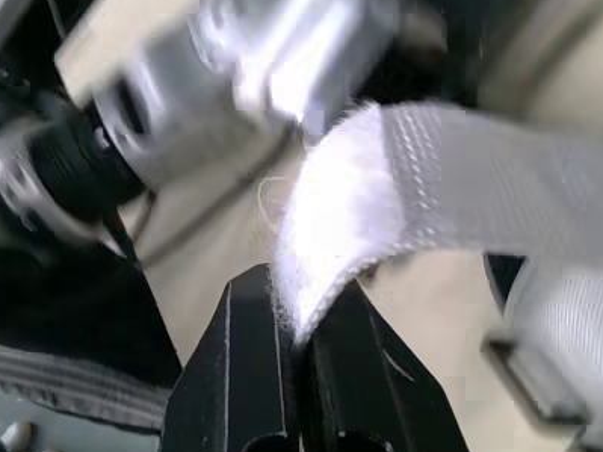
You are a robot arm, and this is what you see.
Q1. is point (315, 324) further away than 20 cm from cam
A1. No

Q2. How far off is point (322, 56) from whoever took this picture? [centimetres]
A2. Roughly 19.3 cm.

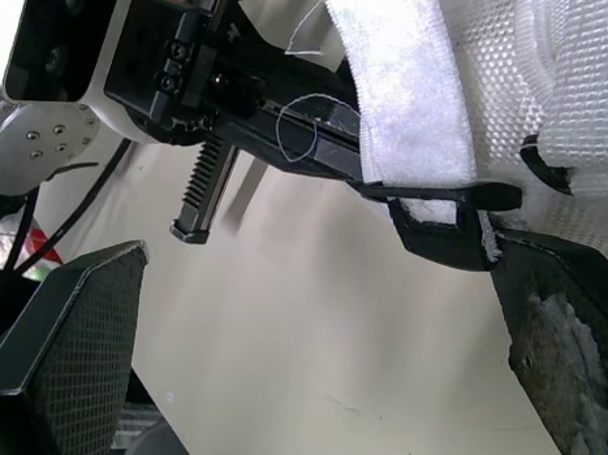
Q3. is point (535, 359) further away than 20 cm from cam
A3. No

Q4. How far off is point (346, 26) from whoever took this picture? [centimetres]
A4. Roughly 8.9 cm.

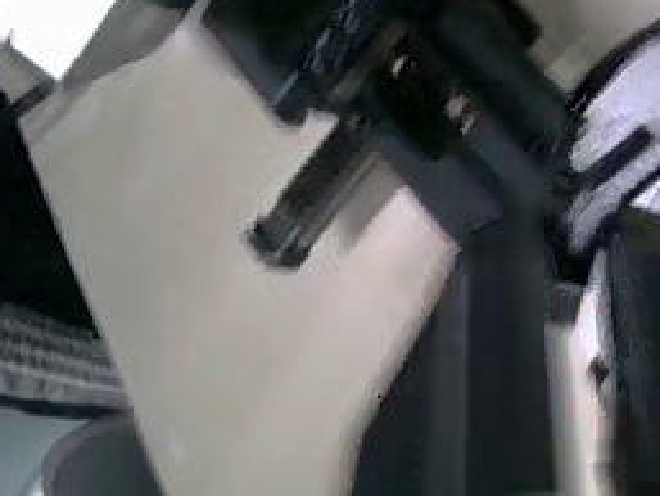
Q5. is point (499, 42) further away than 46 cm from cam
A5. No

Q6. How far off is point (145, 142) from whoever took this picture? [centimetres]
A6. Roughly 31.1 cm.

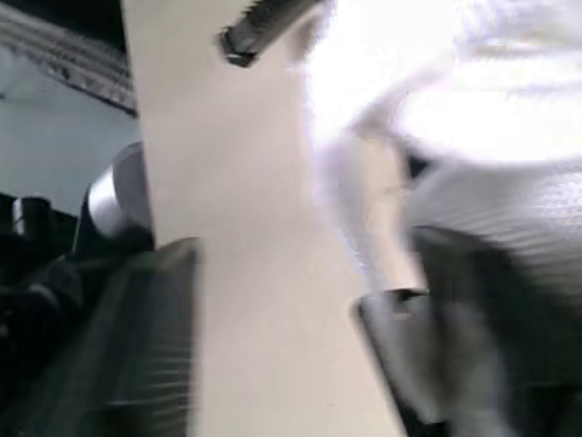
Q7. is point (120, 162) further away than 30 cm from cam
A7. Yes

Q8. How far off is point (304, 359) from whoever took this picture? [centimetres]
A8. Roughly 16.5 cm.

